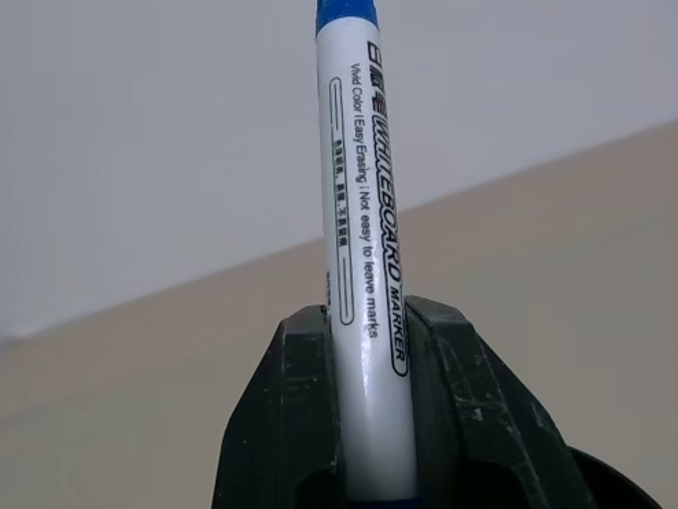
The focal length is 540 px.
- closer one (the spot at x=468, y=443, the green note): no green note in view
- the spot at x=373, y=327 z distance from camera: 86 mm
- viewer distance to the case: not in view
